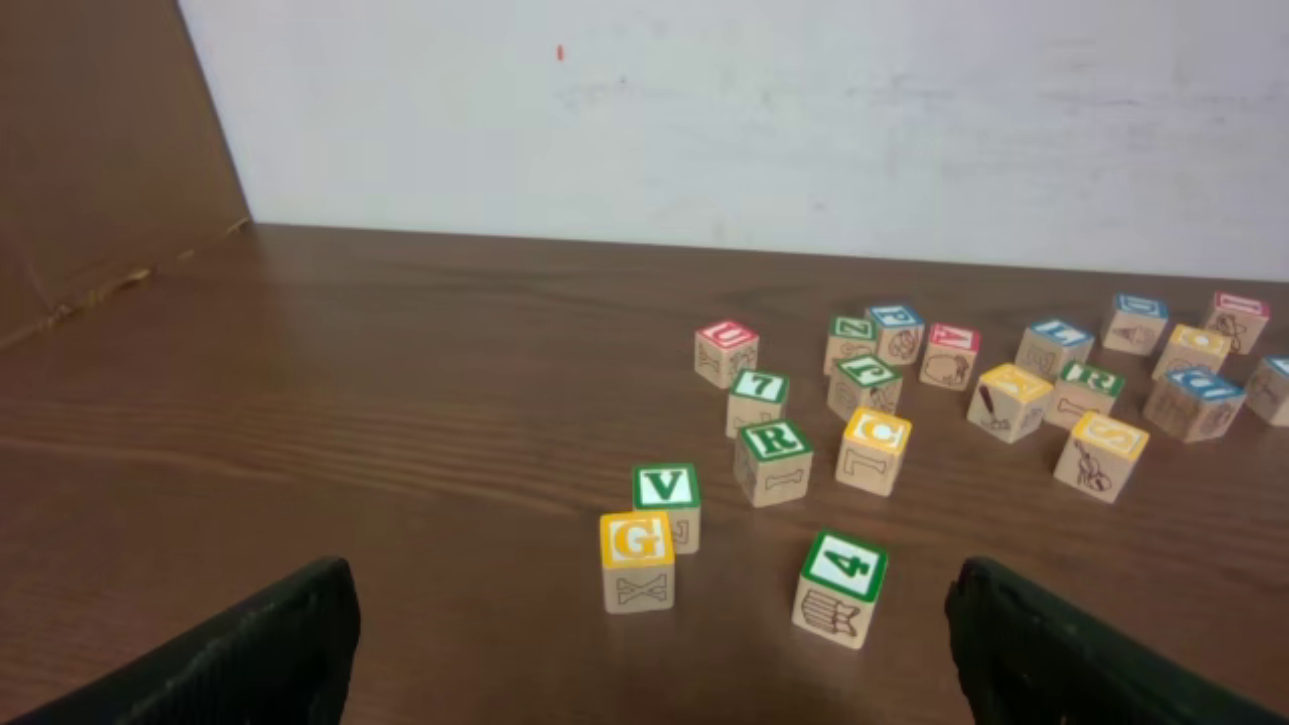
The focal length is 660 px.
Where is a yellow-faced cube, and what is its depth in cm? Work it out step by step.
Position in the image: (1108, 444)
Endpoints: (1082, 491), (1117, 421)
Apparent size = sqrt((1117 - 1082)^2 + (491 - 421)^2) = 78 px
Real size ≈ 4.1 cm
Depth = focal length * real size / apparent size = 660 * 4.1 / 78 = 34.7 cm
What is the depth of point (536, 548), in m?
0.313
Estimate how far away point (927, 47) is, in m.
0.505
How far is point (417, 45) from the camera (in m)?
0.570
